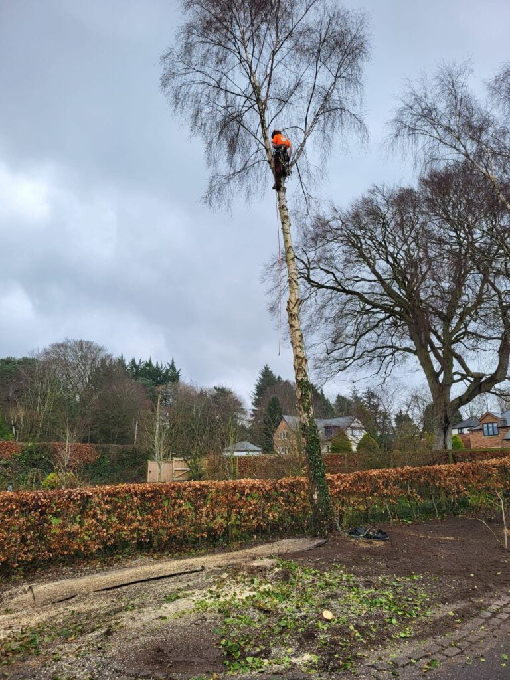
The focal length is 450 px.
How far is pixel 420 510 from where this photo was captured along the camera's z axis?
10.0 m

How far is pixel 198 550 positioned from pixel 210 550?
0.66 ft

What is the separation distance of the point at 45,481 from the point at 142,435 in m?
9.69

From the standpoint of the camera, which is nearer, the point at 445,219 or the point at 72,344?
the point at 445,219

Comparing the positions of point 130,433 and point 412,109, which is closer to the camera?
point 412,109

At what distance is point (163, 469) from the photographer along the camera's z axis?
21219mm

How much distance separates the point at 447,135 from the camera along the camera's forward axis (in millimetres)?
11641

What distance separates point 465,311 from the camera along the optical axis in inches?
554

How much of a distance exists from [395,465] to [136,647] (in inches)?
501

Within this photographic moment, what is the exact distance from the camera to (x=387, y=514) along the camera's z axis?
31.1 feet

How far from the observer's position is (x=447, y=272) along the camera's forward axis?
460 inches

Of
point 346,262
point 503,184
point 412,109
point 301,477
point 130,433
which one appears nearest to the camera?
point 301,477

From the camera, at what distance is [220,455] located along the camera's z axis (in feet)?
59.8

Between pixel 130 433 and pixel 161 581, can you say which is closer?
pixel 161 581

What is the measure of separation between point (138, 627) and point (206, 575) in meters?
1.48

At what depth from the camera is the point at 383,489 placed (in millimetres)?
9016

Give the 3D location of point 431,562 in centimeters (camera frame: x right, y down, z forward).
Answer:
(216, 272, 552)

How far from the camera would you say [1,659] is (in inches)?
126

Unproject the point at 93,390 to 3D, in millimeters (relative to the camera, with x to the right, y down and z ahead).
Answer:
(-13441, 4223, 37406)

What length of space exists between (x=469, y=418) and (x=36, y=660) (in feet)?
197

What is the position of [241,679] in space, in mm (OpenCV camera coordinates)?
(-86, 2144, 2846)

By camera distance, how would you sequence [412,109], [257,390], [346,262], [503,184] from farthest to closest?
1. [257,390]
2. [346,262]
3. [412,109]
4. [503,184]

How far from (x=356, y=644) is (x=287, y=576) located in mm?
1520
